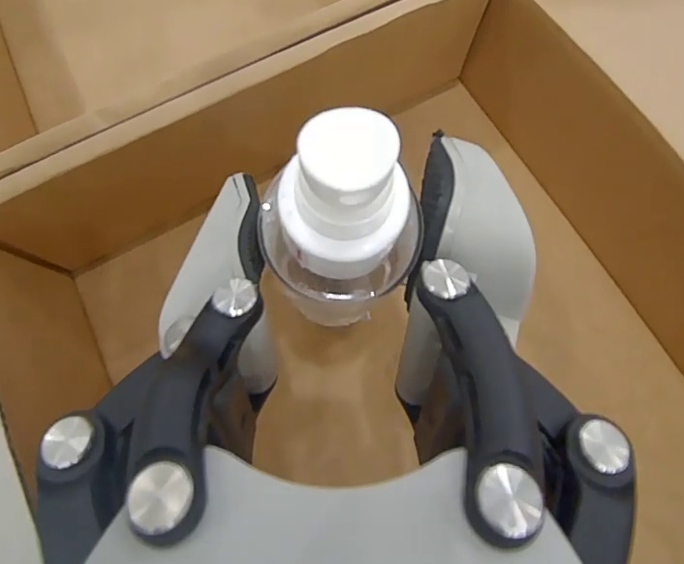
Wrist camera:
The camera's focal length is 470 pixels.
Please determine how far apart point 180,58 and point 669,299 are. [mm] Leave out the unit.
249

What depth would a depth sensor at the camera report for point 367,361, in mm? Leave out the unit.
198

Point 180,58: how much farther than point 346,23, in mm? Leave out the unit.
64

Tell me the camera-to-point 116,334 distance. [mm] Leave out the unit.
199

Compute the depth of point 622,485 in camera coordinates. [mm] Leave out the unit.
69

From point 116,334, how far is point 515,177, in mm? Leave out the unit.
187

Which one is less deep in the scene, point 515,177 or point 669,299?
point 669,299

